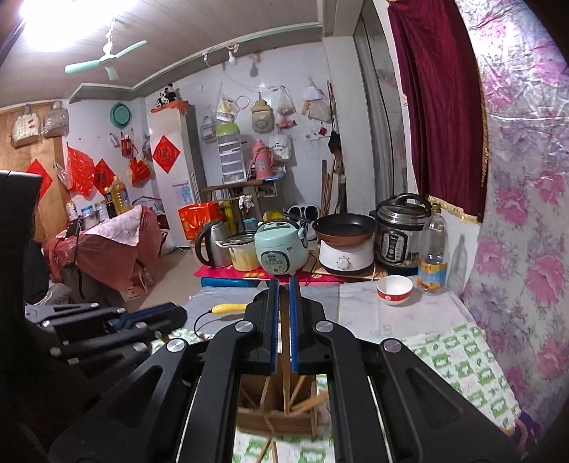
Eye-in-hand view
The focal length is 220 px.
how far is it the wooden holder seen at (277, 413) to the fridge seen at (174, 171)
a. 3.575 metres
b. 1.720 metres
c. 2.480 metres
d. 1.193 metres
c.
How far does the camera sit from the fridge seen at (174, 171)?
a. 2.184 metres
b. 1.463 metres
a.
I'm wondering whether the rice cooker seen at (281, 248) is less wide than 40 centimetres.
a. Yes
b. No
a.
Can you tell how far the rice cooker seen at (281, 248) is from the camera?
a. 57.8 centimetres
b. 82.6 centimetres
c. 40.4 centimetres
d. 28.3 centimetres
b.
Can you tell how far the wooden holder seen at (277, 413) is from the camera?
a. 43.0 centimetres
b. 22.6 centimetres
b.
